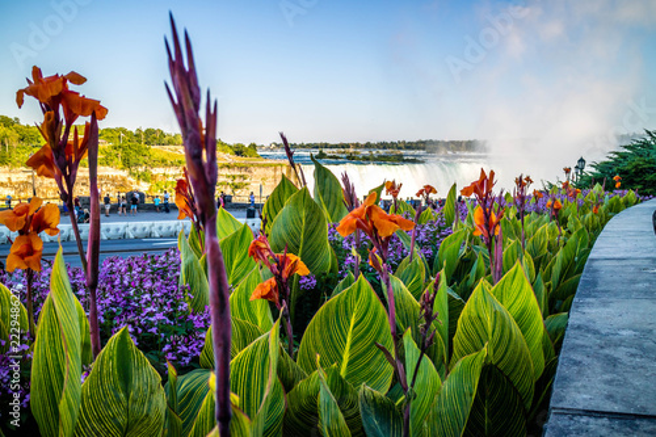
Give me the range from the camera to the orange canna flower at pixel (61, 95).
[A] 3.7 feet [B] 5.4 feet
A
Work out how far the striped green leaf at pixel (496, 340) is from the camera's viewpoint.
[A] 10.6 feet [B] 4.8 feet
B
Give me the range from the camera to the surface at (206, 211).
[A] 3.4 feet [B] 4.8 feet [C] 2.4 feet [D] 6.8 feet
C
